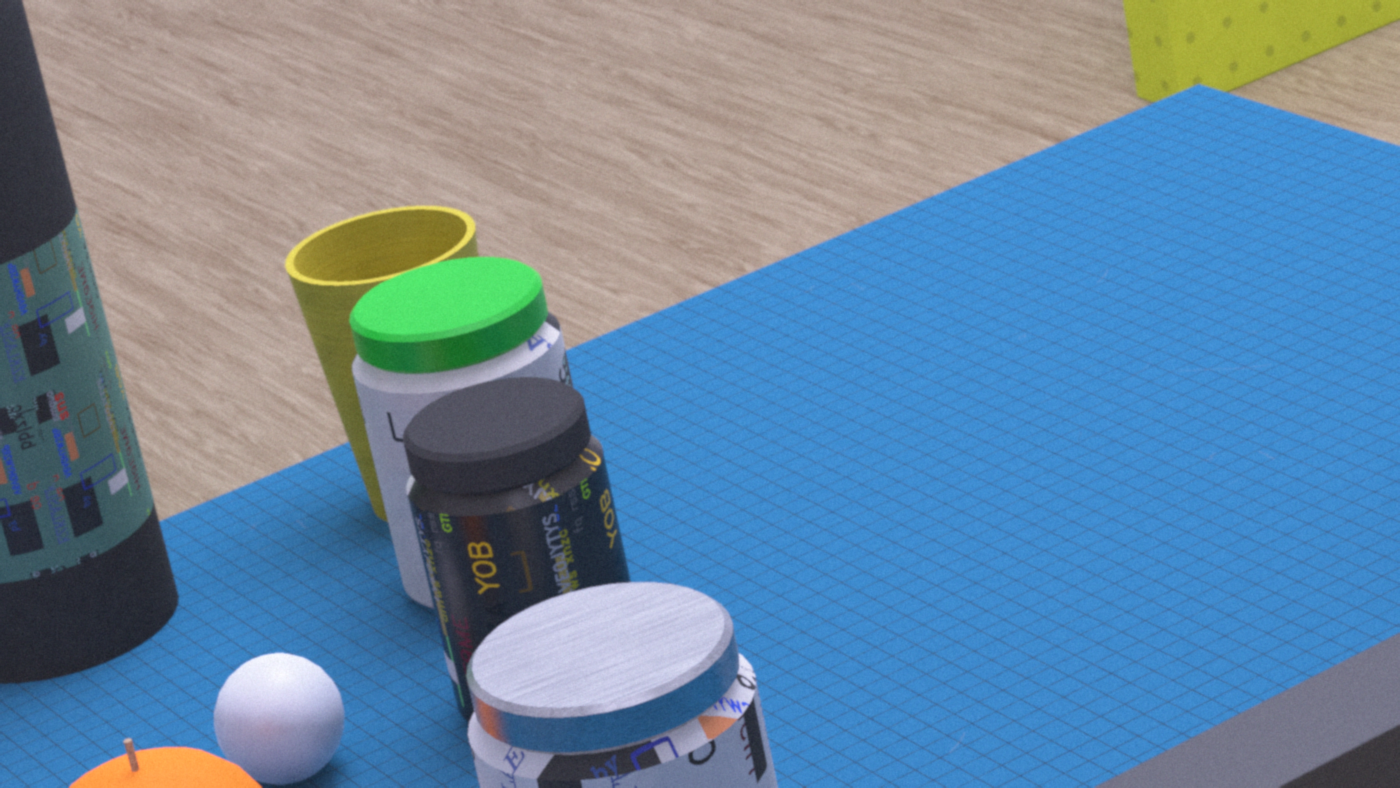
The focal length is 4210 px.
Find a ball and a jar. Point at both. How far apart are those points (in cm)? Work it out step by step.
Ball: pixel (279, 718), depth ≈ 136.5 cm
Jar: pixel (618, 695), depth ≈ 114.6 cm
Gap in the image plane ≈ 11.6 cm
Depth gap = 136.5 - 114.6 = 21.9 cm
Straight-line distance = √(gap in the image plane² + depth gap²) = √(11.6² + 21.9²) = 24.8 cm
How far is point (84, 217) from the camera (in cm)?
456.2
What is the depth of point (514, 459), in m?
1.341
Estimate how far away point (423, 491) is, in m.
1.362
